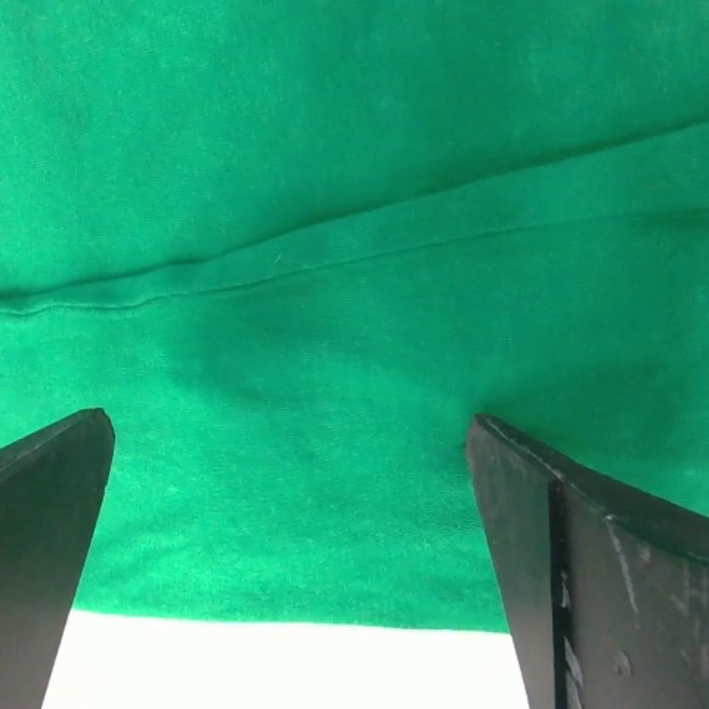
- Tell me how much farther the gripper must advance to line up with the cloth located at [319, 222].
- About 3.2 centimeters.
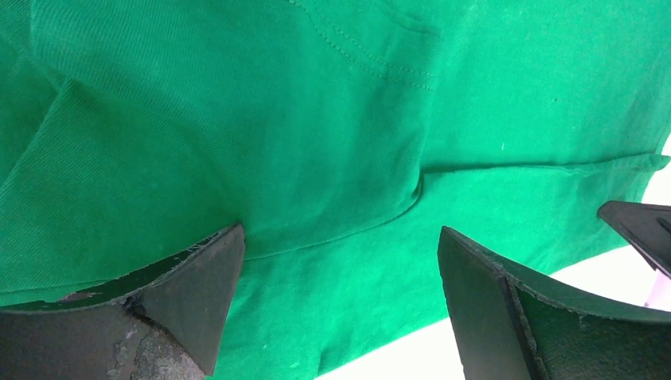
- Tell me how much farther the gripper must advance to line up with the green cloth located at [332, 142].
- About 3.8 centimeters.
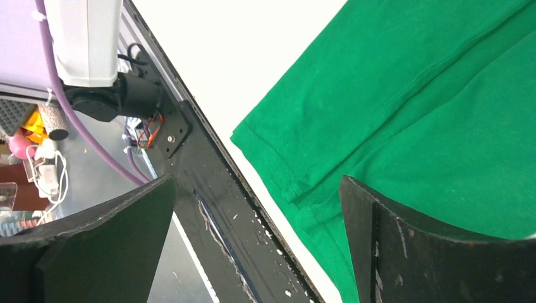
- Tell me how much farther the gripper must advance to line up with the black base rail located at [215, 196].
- About 10.0 centimeters.
